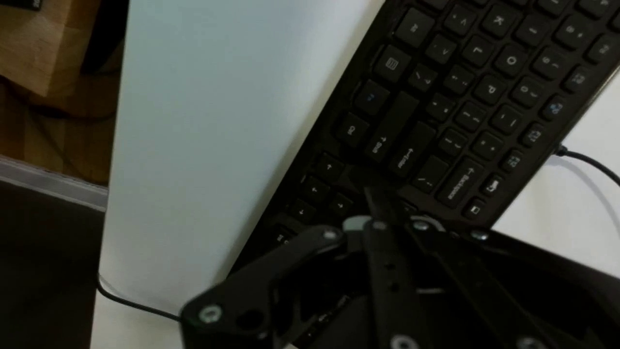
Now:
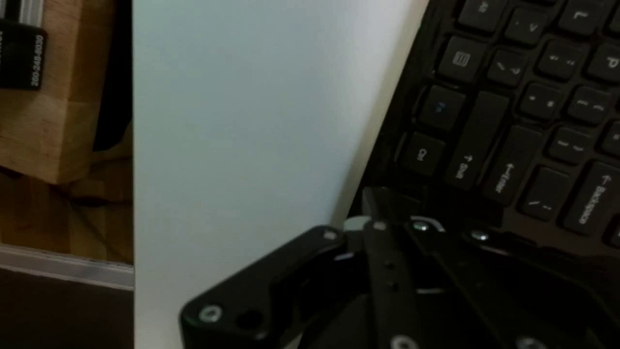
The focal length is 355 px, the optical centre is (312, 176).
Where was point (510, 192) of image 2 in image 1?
[407, 169]
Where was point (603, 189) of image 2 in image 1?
[467, 177]
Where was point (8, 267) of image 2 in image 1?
out of view
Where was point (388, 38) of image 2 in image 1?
[344, 33]
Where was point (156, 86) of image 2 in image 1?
[148, 31]
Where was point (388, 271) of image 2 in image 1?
on the gripper
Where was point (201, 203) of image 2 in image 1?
[174, 137]
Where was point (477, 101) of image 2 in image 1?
[397, 98]
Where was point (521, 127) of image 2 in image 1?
[423, 123]
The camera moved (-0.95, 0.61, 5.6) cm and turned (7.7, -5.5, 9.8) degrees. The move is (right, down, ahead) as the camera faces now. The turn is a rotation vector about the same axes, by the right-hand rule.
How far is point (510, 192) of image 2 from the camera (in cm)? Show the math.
Match in image 1: (407, 169)
Lens distortion: small
Without the rotation = (407, 169) rotated by (-7.7, 5.5, -9.8) degrees = (446, 198)
Parallax in x = 446 - 510 = -64 px
Pixels from centre = 446 - 312 = 134 px
Depth = (focal length · move right - pixels from centre · move ahead) / parallax = (355 · (-0.95) - 134 · 5.6) / (-64) = (-337.25 - 750.4) / (-64) = -1087.65 / (-64) = 17.0 cm
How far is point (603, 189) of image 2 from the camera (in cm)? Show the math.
Match in image 1: (467, 177)
Lens distortion: small
Without the rotation = (467, 177) rotated by (-7.7, 5.5, -9.8) degrees = (512, 195)
Parallax in x = 512 - 603 = -91 px
Pixels from centre = 512 - 312 = 200 px
Depth = (focal length · move right - pixels from centre · move ahead) / parallax = (355 · (-0.95) - 200 · 5.6) / (-91) = (-337.25 - 1120) / (-91) = -1457.25 / (-91) = 16.0 cm
